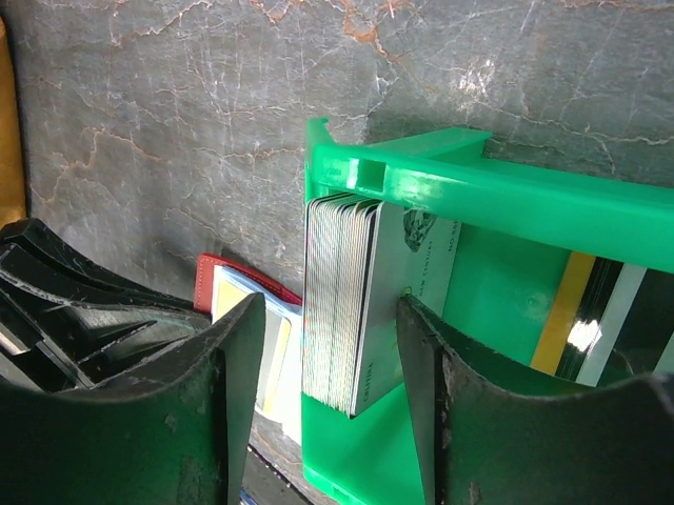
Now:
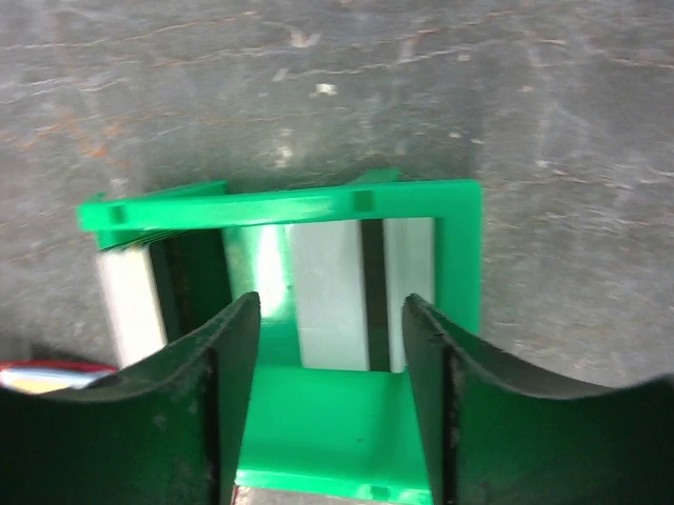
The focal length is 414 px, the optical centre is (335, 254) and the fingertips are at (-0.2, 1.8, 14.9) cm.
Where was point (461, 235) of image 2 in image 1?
out of view
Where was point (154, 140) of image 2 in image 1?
[454, 25]
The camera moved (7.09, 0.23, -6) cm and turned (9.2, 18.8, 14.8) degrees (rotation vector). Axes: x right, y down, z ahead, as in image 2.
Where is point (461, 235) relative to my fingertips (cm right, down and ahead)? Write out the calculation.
In image 1: out of view, so can't triangulate
Depth ≈ 13.2 cm
Right of the camera = (x − centre x) × depth ÷ focal length = (461 − 335) × 13.2 ÷ 414 = 4.0 cm
Down from the camera = (y − centre y) × depth ÷ focal length = (235 − 254) × 13.2 ÷ 414 = -0.6 cm
Offset = (right, down, depth) − fingertips = (4.0, -0.6, 13.2) − (-0.2, 1.8, 14.9) = (4.2, -2.4, -1.7) cm
Between the fingers? no
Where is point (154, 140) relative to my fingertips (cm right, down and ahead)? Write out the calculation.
In image 1: (454, 25)
Lens distortion: small
Corrected for the turn = (454, 25) rotated by (-9.2, -18.8, -14.8) degrees = (264, 104)
Disparity in x = 264 − 154 = 110 px
Pixels from centre = 264 − 335 = -71 px
Depth = (focal length × move right − pixels from centre × move ahead) ÷ disparity = (414 × 7.09 − (-71) × (-6)) ÷ 110 = (2935.26 − 426) ÷ 110 = 2509.26 ÷ 110 = 22.8 cm
Right of the camera = (x − centre x) × depth ÷ focal length = (154 − 335) × 22.8 ÷ 414 = -10.0 cm
Down from the camera = (y − centre y) × depth ÷ focal length = (140 − 254) × 22.8 ÷ 414 = -6.3 cm
Offset = (right, down, depth) − fingertips = (-10.0, -6.3, 22.8) − (-0.2, 1.8, 14.9) = (-9.8, -8.1, 7.9) cm
Between the fingers? no
